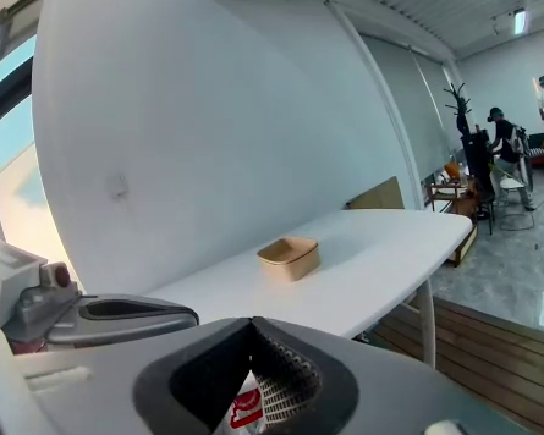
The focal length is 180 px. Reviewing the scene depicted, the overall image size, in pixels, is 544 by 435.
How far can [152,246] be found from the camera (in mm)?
694

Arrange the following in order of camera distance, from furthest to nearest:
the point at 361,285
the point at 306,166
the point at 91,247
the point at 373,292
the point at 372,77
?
the point at 372,77, the point at 306,166, the point at 91,247, the point at 361,285, the point at 373,292

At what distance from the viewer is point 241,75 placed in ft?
2.776

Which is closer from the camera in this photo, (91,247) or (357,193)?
(91,247)

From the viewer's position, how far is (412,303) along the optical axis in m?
1.097

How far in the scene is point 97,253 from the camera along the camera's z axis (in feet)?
1.954

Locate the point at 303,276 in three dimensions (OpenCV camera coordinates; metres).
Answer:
(0.069, 0.126, 0.380)

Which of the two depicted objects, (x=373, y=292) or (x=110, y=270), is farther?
(x=110, y=270)

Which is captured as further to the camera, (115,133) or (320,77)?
(320,77)

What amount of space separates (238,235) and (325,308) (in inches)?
24.66

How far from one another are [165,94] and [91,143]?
41.6 cm

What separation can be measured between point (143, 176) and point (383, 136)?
5.137ft

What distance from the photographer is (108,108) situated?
1.998 ft

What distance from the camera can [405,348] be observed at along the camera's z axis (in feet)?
2.493

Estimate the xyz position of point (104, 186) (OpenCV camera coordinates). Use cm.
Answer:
(-72.2, -15.1, 61.8)

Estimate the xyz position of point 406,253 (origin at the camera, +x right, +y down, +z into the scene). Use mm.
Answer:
(253, 63, 304)

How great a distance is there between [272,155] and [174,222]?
1.849 ft

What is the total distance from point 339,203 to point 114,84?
1356 millimetres

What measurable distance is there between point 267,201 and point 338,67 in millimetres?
1131

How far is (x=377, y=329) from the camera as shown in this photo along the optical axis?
38.54 inches

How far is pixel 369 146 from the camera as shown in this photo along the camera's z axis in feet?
3.885

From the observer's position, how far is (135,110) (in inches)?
26.01

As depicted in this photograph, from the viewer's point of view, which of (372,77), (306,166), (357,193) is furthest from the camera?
(372,77)
